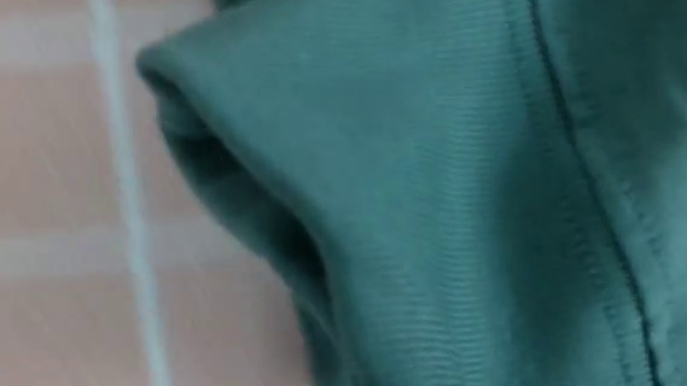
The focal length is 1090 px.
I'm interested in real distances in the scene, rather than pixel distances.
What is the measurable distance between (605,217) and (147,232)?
7.9 centimetres

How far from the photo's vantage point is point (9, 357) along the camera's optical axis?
0.644 feet

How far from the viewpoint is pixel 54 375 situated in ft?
0.65

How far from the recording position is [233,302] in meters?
0.20

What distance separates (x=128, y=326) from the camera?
196 millimetres

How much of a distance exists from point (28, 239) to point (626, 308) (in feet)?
0.34

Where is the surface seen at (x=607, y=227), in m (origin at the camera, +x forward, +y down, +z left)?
(0.175, 0.006, -0.043)

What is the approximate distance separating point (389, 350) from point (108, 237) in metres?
0.09

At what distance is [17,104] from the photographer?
18.7cm

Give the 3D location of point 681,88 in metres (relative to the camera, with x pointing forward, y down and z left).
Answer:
(0.174, -0.017, -0.055)

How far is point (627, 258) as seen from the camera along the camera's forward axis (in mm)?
176

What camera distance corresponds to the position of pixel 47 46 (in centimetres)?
18.5

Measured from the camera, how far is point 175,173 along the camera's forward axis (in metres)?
0.19

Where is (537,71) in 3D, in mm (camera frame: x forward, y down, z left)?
(170, -19, -31)

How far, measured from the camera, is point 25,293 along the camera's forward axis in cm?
19.4
